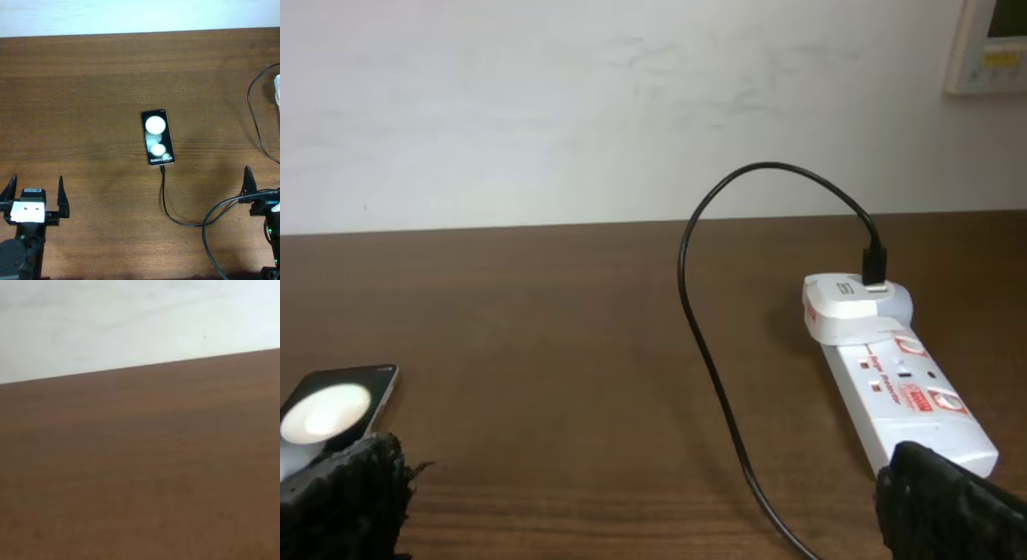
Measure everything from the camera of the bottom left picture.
point column 220, row 294 range from camera = 23 inches
closer one (point column 279, row 500, point column 235, row 363) = Point column 279, row 500
depth separation point column 47, row 548 to point column 10, row 319 = 10 inches
point column 72, row 295 depth estimate = 22 inches
point column 54, row 325 camera depth = 23 inches
Distance (point column 72, row 295, point column 220, row 294) = 8 inches
